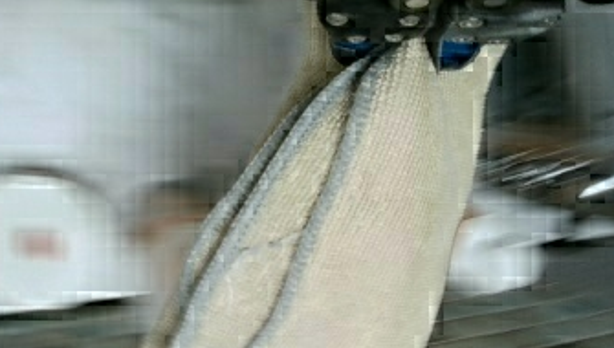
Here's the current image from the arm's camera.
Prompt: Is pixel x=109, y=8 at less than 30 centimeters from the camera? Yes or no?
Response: no

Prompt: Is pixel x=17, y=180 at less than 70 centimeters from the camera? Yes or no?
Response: yes

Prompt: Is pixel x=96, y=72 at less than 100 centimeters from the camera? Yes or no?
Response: yes

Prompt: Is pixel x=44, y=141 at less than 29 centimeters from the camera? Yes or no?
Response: no

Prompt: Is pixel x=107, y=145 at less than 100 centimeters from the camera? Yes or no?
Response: yes

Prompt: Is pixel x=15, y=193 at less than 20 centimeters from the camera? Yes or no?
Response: no

